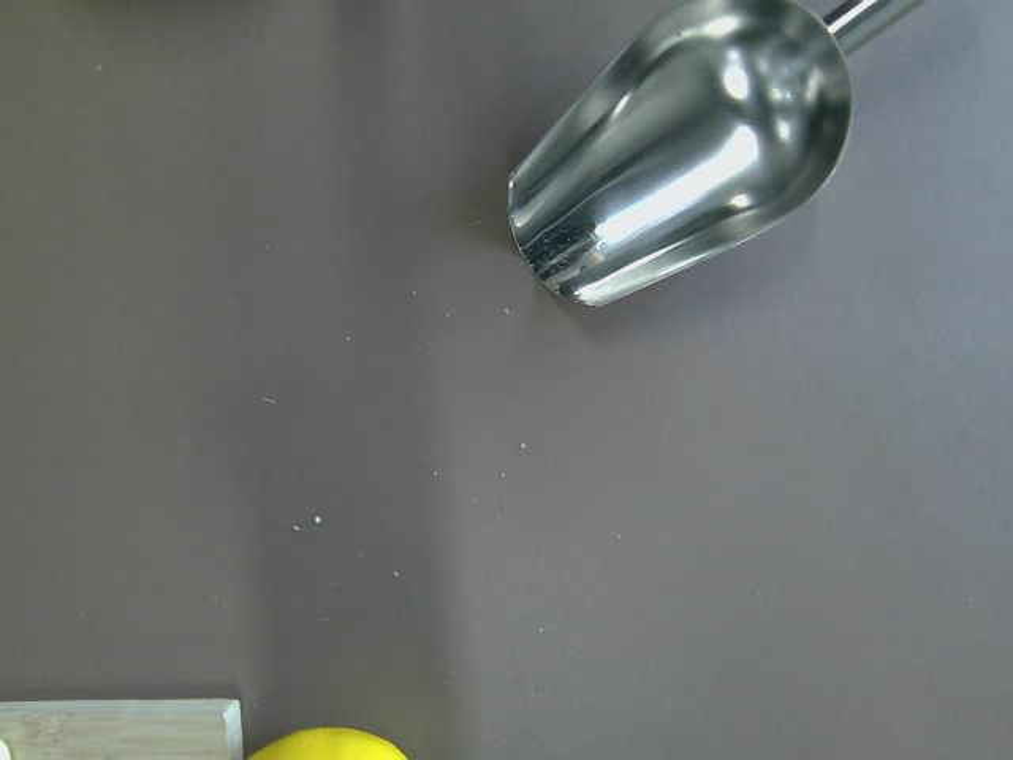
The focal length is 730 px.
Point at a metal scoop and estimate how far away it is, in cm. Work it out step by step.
Location: (716, 125)
Edges: (633, 42), (797, 207)
Span in pixels = √((797 − 633)² + (207 − 42)²) = 233 px
Actual span ≈ 9.6 cm
Distance from the camera = focal length × actual span ÷ span in pixels = 730 × 9.6 ÷ 233 = 30.1 cm
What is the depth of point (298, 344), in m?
0.342
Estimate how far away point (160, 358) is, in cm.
34.4
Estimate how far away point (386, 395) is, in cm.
34.2
